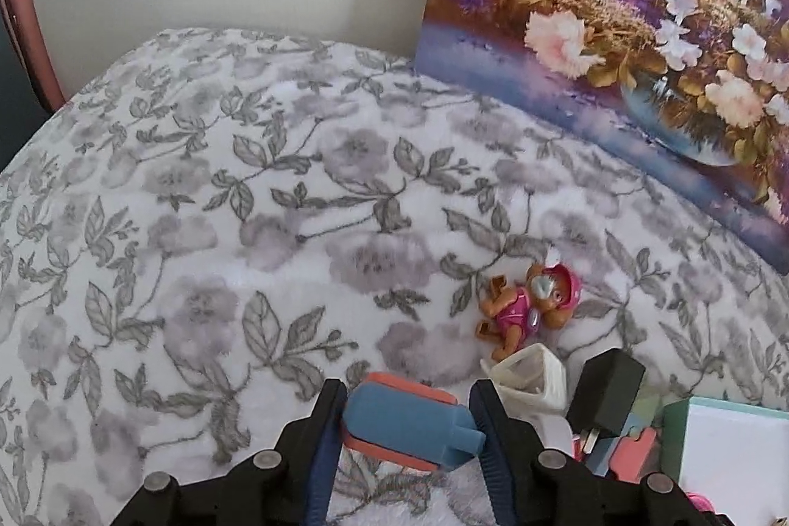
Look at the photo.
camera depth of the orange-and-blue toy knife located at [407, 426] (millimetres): 91
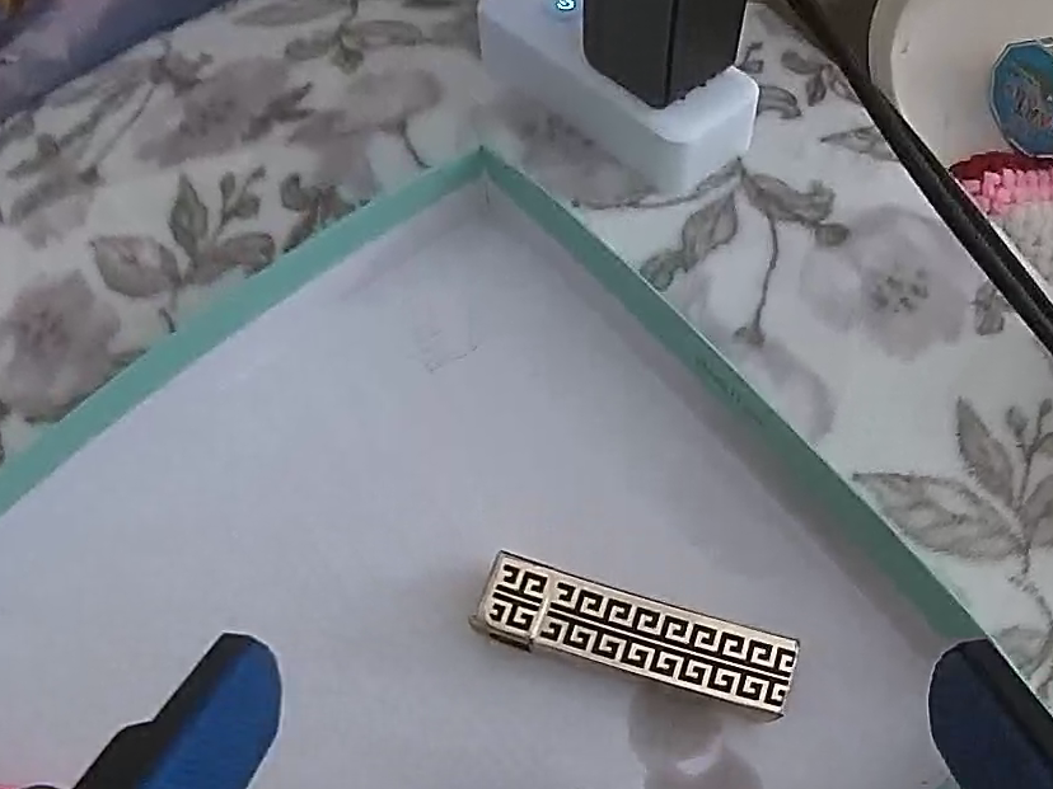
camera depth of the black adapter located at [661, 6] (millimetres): 213
